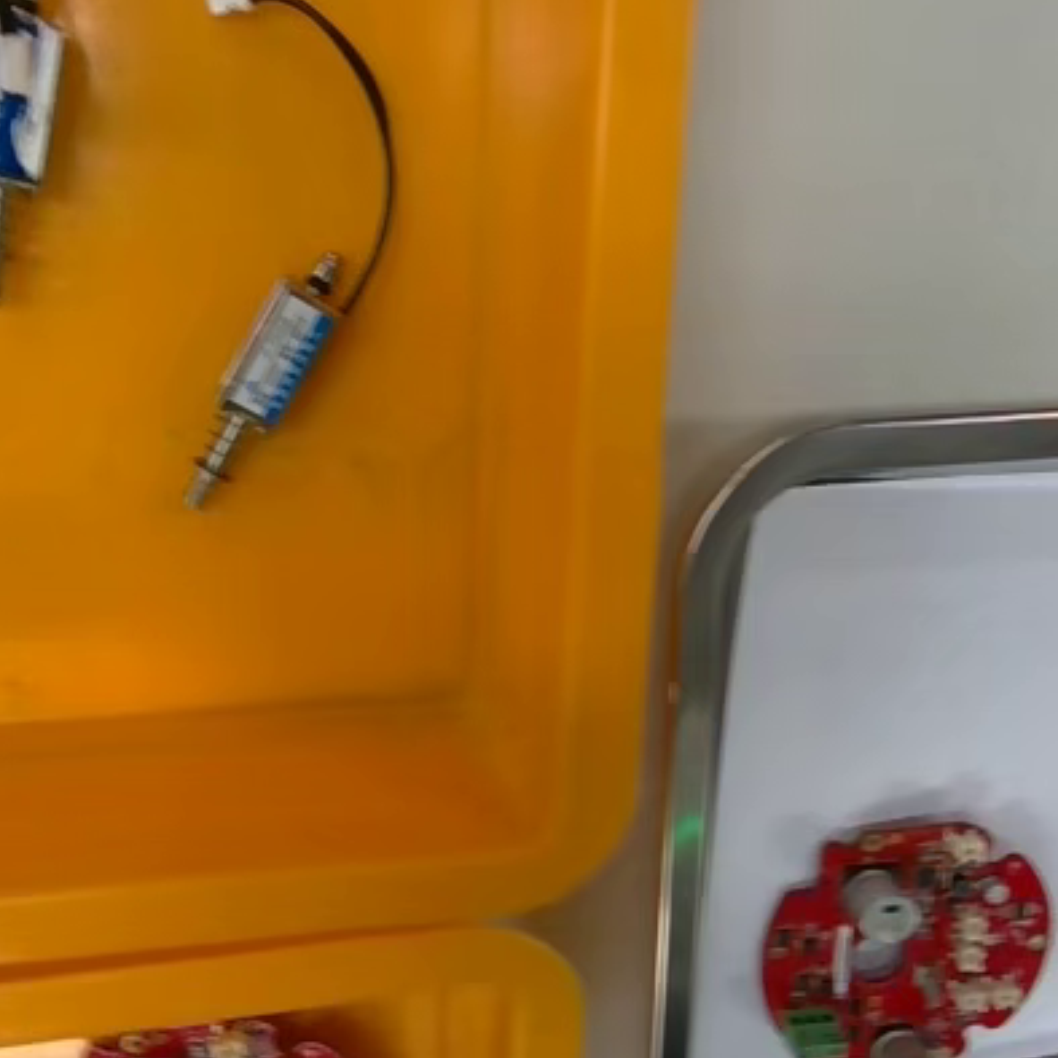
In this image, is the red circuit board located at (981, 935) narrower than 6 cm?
No.
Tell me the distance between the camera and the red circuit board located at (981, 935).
31.5 cm.
